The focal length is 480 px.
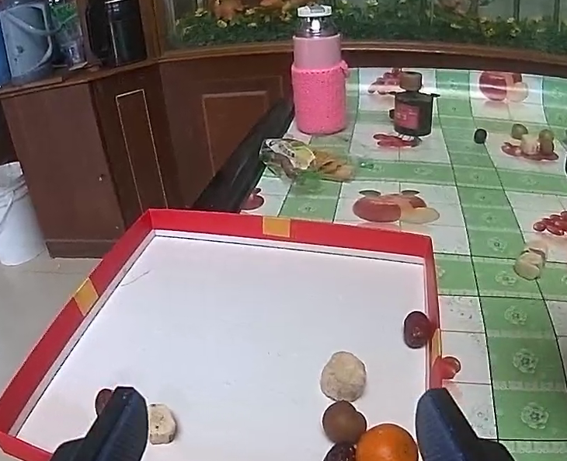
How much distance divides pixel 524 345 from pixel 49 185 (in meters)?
1.749

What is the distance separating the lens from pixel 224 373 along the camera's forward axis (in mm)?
307

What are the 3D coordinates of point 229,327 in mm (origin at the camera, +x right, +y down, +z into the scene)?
(-40, 71, 344)

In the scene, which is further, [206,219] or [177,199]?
[177,199]

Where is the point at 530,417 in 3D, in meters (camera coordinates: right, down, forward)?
(0.161, 0.118, 0.264)

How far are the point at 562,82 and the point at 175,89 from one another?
4.050ft

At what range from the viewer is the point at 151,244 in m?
0.437

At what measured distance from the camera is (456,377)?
30.0 cm

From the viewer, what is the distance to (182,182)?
5.799 feet

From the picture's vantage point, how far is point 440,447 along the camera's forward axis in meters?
0.092

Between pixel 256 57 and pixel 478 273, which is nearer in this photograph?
pixel 478 273

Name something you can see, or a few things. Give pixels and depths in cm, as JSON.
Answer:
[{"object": "worktop", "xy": [544, 365], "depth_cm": 29.7}, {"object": "red tray", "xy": [70, 311], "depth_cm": 32.6}, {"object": "orange", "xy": [386, 455], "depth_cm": 22.1}]

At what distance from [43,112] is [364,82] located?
1209 millimetres

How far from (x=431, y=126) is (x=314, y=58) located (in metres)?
0.216

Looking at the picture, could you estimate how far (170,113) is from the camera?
1.621 metres

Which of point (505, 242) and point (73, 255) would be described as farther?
point (73, 255)

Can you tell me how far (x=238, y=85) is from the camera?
5.023 feet

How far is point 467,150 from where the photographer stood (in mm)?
628
